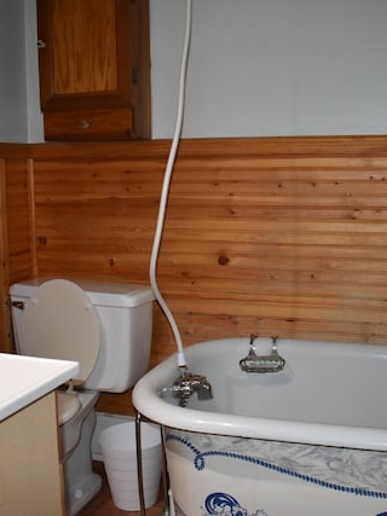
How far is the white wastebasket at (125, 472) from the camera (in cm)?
217.6
